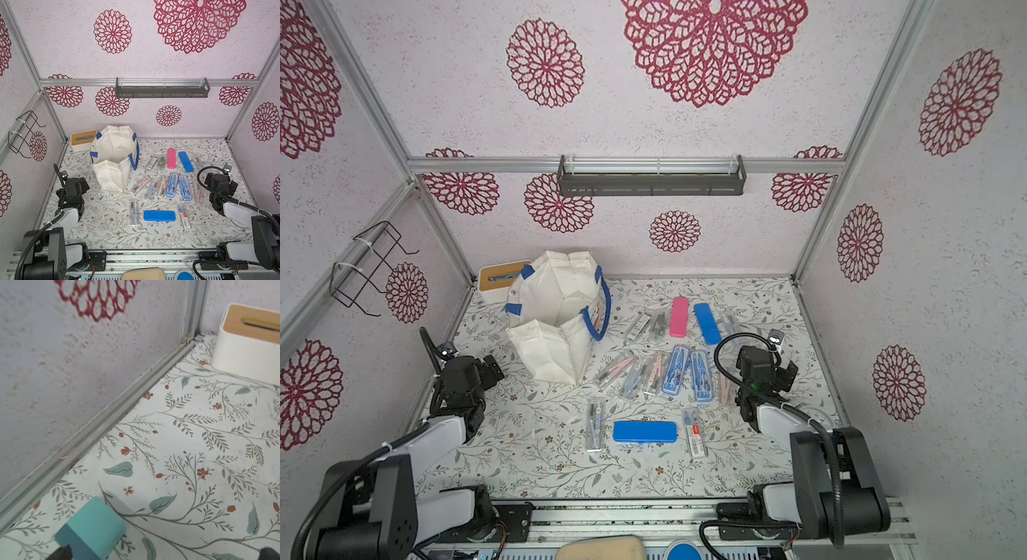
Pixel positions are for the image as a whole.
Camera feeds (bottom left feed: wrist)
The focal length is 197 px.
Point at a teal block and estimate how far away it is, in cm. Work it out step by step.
Position in the image: (92, 534)
Opposite edges: (73, 516), (110, 553)
Size in pixels = √((110 − 73)² + (553 − 516)²) = 52 px
True size ≈ 4.3 cm
Depth = focal length × true size / size in pixels = 197 × 4.3 / 52 = 16.3 cm
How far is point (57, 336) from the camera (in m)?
0.221
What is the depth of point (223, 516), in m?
0.206
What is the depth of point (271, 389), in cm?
33.3
